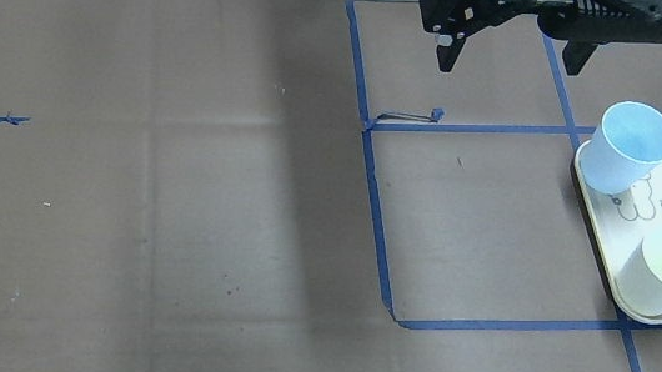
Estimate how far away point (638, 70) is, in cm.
104.3
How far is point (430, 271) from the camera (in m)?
0.901
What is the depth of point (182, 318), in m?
0.859
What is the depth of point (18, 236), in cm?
89.8
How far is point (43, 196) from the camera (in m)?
0.915
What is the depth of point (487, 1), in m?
0.557
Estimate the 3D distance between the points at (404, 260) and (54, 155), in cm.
39.0
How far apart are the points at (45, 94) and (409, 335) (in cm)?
47.7
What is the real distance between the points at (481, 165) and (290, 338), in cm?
30.1
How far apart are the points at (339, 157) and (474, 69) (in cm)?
21.5
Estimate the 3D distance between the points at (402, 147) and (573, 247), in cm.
20.8
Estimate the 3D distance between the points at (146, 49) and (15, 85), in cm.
15.8
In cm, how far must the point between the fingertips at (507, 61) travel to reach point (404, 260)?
32.7
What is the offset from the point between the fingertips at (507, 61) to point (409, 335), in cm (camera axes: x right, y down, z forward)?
-1.8, 23.4, 24.1
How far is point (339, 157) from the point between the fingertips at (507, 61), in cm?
35.1
